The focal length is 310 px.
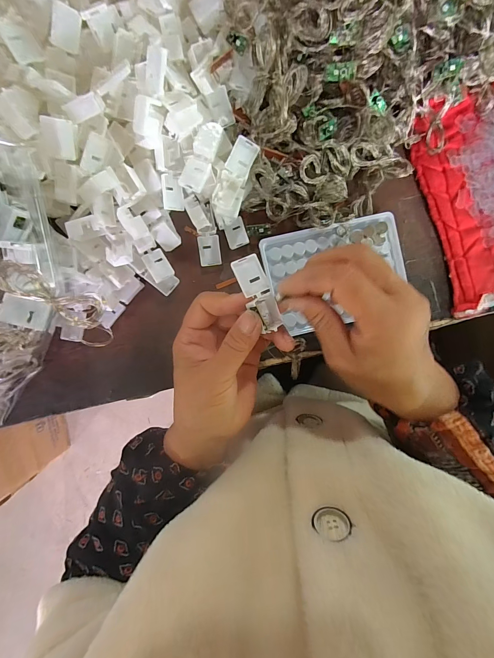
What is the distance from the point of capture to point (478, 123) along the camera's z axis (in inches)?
11.90

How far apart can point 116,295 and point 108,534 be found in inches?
8.08

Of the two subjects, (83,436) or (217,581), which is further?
(83,436)

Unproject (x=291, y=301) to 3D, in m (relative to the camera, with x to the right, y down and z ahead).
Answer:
(0.030, -0.019, 0.212)

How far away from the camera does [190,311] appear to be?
241mm

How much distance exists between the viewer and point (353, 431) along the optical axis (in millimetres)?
261

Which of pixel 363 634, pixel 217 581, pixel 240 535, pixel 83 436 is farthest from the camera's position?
pixel 83 436

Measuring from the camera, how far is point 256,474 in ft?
0.80

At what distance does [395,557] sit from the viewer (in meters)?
0.17

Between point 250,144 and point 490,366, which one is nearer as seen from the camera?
point 250,144

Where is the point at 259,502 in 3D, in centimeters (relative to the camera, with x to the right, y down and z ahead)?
(0.9, 12.5, 22.4)

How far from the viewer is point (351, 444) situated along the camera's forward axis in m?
0.24

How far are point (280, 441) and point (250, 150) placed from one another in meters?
0.25

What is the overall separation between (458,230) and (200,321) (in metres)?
0.27

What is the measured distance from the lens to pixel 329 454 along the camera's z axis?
0.24m

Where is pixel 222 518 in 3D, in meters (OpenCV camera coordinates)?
(-0.017, 0.130, 0.212)

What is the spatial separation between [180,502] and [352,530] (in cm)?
12.4

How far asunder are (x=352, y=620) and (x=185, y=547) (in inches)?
3.95

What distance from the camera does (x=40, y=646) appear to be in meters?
0.23

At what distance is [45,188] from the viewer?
0.24 metres

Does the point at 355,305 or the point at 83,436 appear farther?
the point at 83,436

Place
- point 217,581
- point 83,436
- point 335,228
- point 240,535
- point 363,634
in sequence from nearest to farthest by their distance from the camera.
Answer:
point 363,634 < point 217,581 < point 240,535 < point 335,228 < point 83,436

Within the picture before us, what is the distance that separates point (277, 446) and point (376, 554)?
0.10 m
